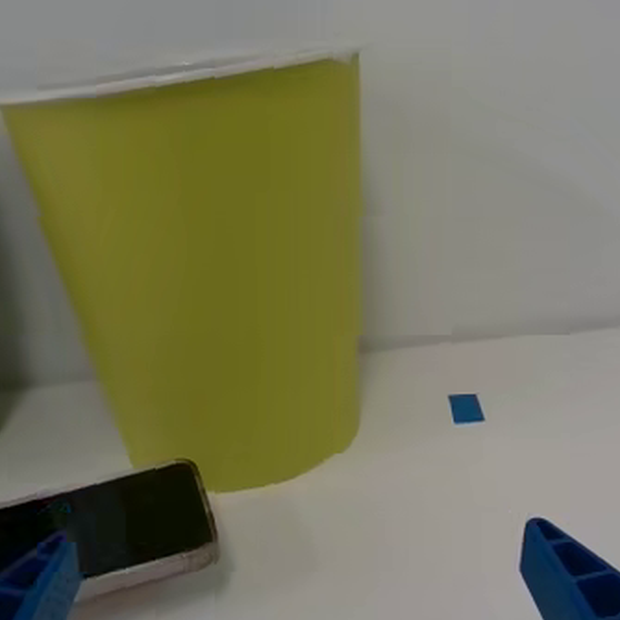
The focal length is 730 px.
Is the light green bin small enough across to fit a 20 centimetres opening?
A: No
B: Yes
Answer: B
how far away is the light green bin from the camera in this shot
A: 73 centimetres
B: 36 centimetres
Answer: B
